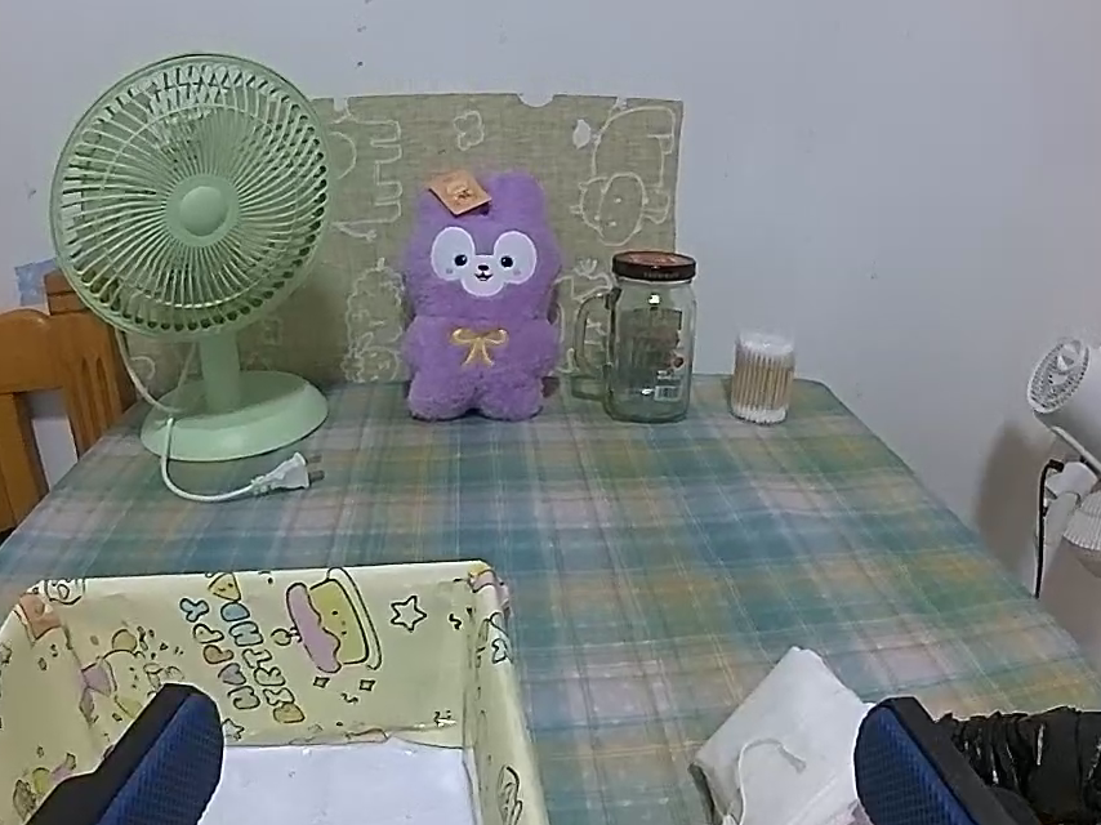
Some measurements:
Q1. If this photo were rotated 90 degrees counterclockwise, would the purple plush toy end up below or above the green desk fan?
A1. above

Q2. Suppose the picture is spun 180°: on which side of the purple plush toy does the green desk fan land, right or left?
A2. right

